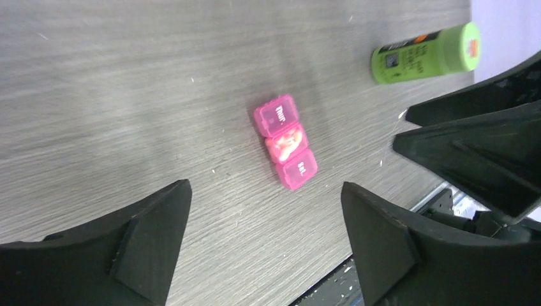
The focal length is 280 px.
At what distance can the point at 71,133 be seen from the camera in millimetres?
182

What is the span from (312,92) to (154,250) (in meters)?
0.24

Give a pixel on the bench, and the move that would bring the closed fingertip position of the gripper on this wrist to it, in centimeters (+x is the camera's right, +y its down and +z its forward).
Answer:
(127, 95), offset (-10.1, -6.0, 5.1)

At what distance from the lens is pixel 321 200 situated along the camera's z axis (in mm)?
324

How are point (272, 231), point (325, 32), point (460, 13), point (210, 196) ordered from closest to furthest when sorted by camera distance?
1. point (210, 196)
2. point (272, 231)
3. point (325, 32)
4. point (460, 13)

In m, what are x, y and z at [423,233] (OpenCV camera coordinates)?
(0.043, 0.023, 0.077)

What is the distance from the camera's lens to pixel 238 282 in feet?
0.87

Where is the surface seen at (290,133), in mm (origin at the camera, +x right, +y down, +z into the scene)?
(19, -19, 262)

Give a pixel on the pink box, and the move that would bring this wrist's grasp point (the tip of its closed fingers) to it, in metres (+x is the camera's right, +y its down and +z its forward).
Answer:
[285, 142], offset (0.017, -0.029, 0.109)

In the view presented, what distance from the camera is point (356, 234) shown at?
12.7cm

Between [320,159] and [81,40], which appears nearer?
[81,40]

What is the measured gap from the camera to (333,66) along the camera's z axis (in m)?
0.32

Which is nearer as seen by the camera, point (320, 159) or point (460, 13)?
point (320, 159)

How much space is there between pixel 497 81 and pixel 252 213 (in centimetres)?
22.6

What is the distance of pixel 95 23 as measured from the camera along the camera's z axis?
0.612 feet

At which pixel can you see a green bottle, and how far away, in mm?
[426,53], 298 mm

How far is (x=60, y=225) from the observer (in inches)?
7.12

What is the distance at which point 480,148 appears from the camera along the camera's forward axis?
0.534 ft

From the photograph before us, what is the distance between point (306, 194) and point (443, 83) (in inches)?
14.40

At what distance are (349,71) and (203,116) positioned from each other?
7.90 inches
